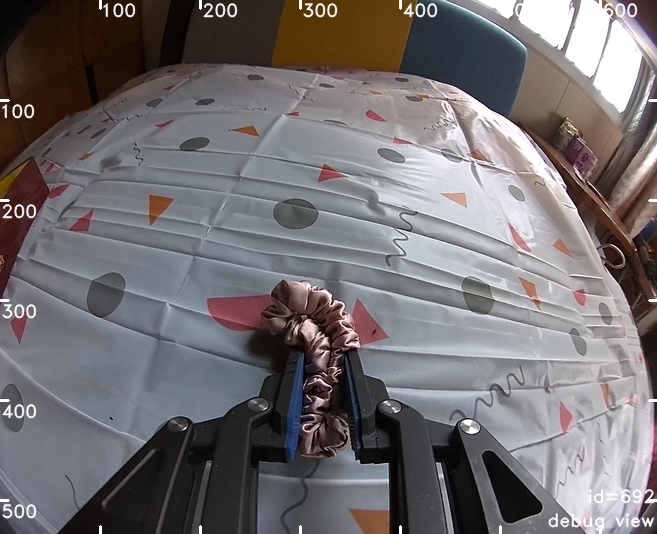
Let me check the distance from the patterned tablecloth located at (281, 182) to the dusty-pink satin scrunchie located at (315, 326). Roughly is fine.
124 millimeters.

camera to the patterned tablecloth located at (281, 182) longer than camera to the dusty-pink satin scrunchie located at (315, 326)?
Yep.

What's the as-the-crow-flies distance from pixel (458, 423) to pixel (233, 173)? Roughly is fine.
212 millimeters.

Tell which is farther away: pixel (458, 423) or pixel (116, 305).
Pixel (116, 305).

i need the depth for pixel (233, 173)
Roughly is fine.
191 millimeters.

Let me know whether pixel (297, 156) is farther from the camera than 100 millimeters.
Yep.

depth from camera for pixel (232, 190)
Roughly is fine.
179 millimeters.

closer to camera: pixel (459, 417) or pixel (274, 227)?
Pixel (459, 417).

